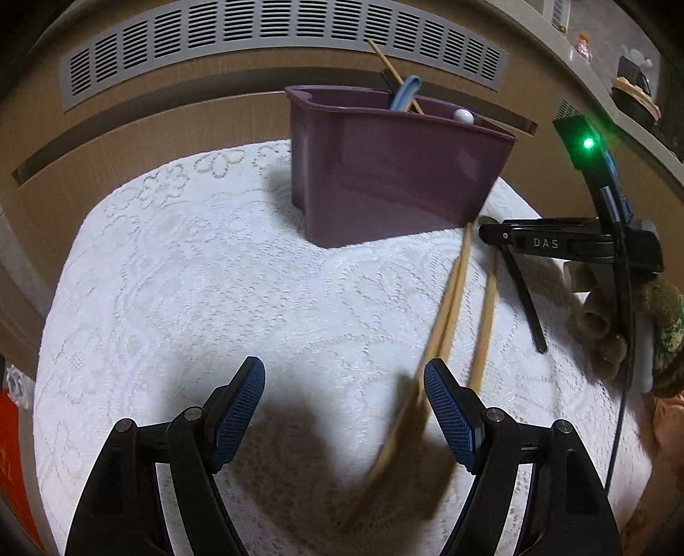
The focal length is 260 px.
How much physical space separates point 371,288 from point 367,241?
46 mm

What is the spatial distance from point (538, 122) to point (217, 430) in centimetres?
61.3

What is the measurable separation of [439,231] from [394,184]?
0.080 meters

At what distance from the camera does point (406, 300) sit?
0.170 meters

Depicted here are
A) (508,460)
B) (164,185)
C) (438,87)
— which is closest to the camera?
(508,460)

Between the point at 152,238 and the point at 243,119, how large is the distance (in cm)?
16.4

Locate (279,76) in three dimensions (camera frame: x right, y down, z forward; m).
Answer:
(-0.069, -0.232, 0.212)

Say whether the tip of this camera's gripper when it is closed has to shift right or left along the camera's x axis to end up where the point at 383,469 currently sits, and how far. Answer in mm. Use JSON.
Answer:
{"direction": "right", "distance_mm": 20}

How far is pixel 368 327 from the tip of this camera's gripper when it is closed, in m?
0.030

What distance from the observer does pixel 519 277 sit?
0.200 m

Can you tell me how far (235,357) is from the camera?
0.132 meters

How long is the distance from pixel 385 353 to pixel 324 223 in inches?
3.72

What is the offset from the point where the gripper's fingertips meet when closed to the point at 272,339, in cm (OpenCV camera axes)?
(-3.9, -0.7, 1.1)

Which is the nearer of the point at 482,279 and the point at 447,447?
the point at 447,447

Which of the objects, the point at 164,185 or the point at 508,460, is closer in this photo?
the point at 508,460

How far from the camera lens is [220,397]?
8.0 centimetres

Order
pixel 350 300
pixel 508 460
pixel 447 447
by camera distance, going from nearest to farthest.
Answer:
pixel 508 460 < pixel 447 447 < pixel 350 300

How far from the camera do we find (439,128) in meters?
0.138

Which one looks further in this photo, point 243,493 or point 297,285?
point 297,285

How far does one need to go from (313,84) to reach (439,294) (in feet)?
0.865

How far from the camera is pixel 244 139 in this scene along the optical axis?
0.253 metres

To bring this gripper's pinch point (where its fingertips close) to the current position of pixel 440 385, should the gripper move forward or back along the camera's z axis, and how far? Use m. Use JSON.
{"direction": "back", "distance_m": 0.036}

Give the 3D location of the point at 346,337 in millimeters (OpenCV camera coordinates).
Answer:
(2, 27, 148)

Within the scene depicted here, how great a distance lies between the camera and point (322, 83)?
233 mm

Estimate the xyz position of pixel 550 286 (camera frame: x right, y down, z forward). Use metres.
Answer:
(0.204, -0.002, 0.200)

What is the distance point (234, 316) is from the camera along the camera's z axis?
14.7cm

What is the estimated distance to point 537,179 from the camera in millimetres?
451
